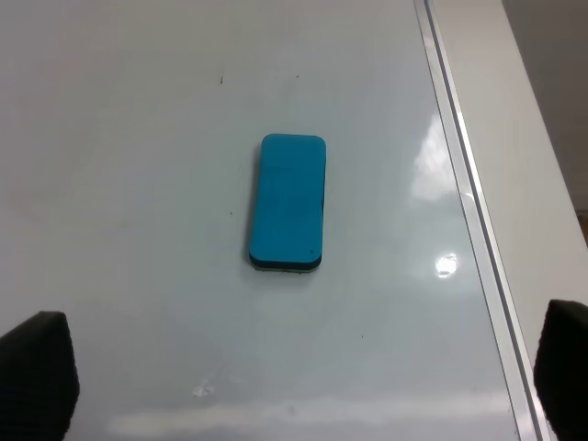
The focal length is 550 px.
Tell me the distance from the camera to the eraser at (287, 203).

0.396 m

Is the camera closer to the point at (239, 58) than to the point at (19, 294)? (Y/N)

N

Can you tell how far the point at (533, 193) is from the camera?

0.422 m

